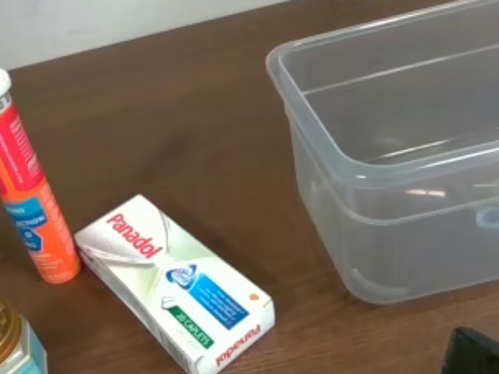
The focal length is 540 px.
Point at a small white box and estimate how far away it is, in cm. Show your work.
Pixel: (203, 308)
Endpoints: (137, 314), (207, 249)
Apparent size = √((207 - 137)² + (314 - 249)²) = 96 px
True size ≈ 5.1 cm
Depth = focal length · true size / apparent size = 540 · 5.1 / 96 = 28.7 cm
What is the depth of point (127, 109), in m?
0.48
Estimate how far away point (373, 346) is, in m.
0.26
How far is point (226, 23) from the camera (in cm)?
59.1
